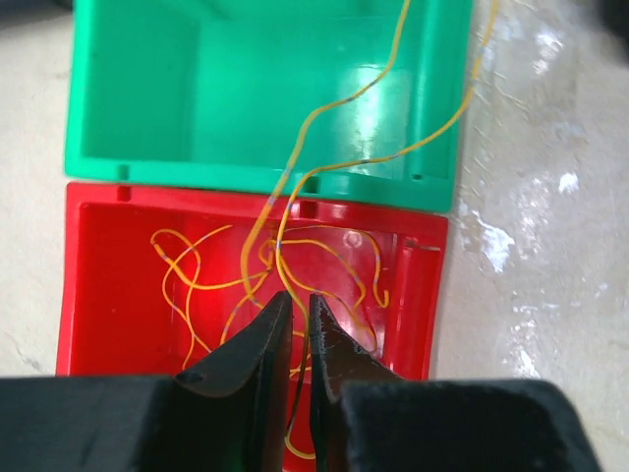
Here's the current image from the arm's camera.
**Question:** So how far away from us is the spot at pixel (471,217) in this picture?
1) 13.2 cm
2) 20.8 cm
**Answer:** 2) 20.8 cm

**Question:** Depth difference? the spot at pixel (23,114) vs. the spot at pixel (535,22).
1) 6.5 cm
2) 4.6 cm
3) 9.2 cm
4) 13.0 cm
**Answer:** 3) 9.2 cm

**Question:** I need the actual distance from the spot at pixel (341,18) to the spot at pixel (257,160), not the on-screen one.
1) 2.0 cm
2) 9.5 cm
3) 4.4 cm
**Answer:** 2) 9.5 cm

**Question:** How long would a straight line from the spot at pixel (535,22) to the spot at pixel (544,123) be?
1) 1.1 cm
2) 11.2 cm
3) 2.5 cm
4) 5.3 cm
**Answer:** 4) 5.3 cm

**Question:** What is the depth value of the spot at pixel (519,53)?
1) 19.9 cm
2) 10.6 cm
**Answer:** 1) 19.9 cm

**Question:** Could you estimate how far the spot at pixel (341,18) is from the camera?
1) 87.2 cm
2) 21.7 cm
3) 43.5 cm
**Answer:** 2) 21.7 cm

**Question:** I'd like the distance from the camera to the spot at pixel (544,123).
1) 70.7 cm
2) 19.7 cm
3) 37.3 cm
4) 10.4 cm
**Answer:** 2) 19.7 cm

